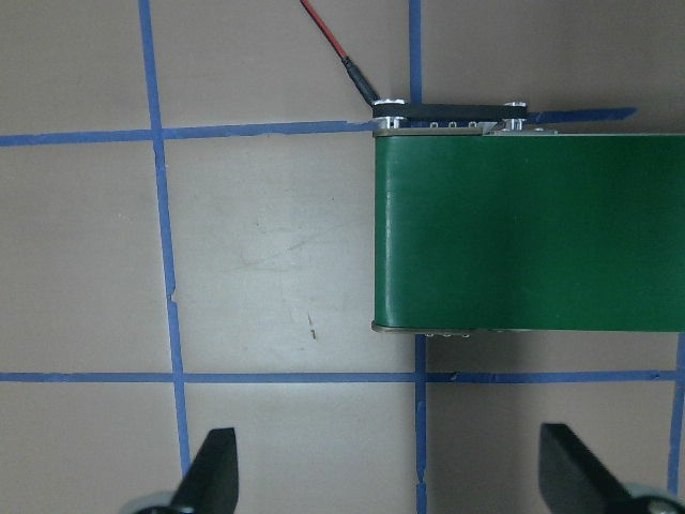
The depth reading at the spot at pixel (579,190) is 37.3 centimeters.
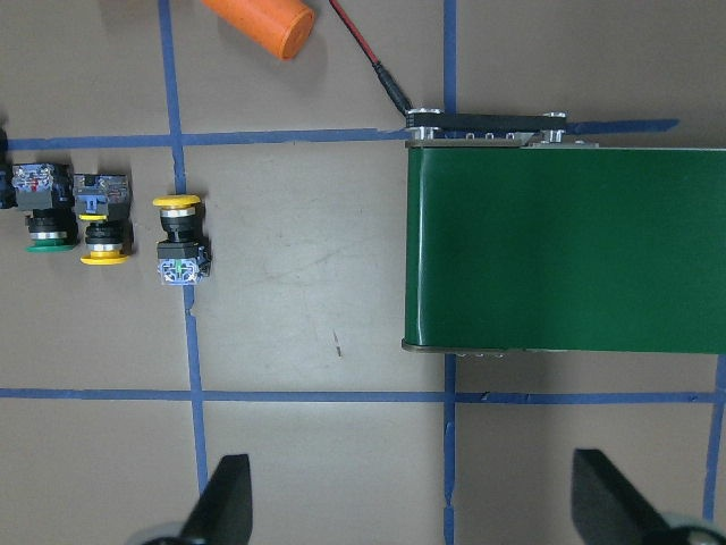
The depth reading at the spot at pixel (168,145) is 46.5 centimeters.
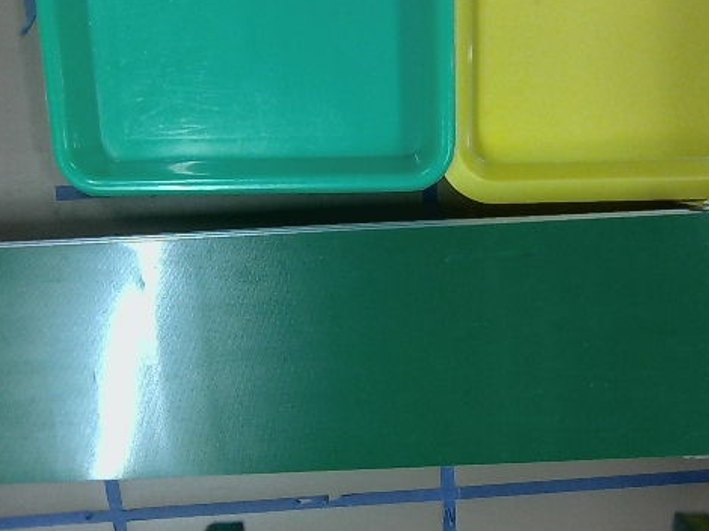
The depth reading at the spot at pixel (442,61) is 41.9 centimeters.
